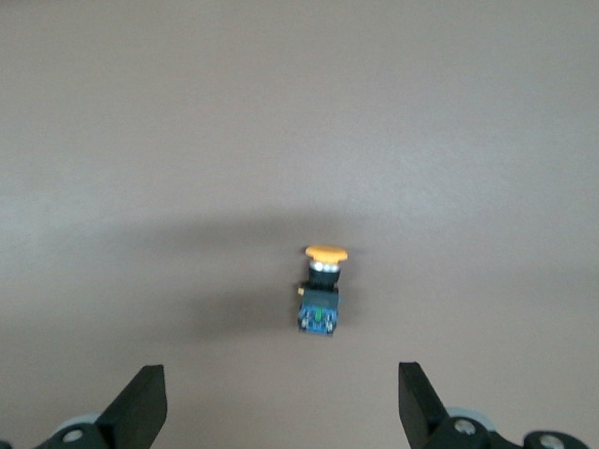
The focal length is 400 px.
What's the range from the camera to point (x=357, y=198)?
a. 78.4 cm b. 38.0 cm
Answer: b. 38.0 cm
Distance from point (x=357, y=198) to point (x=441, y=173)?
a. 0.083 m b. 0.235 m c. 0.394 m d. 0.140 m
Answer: a. 0.083 m
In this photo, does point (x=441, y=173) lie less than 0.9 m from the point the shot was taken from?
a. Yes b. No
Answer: a. Yes
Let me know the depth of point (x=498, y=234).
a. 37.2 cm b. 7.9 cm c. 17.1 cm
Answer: a. 37.2 cm
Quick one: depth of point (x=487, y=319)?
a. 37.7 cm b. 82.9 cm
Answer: a. 37.7 cm
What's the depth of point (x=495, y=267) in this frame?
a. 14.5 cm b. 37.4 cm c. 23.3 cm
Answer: b. 37.4 cm
